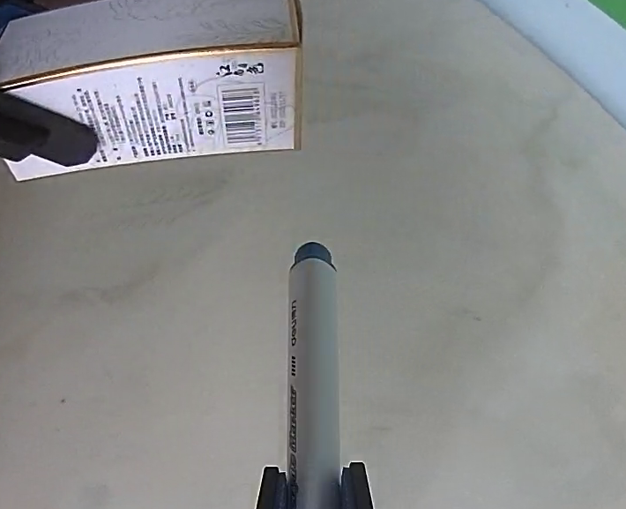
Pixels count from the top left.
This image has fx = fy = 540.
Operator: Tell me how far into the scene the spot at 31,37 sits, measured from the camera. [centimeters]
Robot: The spot at 31,37 sits about 16.2 cm away.
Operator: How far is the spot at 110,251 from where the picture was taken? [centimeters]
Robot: Roughly 30.6 cm.
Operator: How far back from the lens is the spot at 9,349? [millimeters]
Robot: I'd say 261 mm.
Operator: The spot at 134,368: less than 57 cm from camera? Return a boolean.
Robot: True
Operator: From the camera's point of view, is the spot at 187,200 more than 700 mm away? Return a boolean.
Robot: False
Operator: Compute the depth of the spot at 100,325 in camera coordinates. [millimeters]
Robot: 272 mm, roughly.
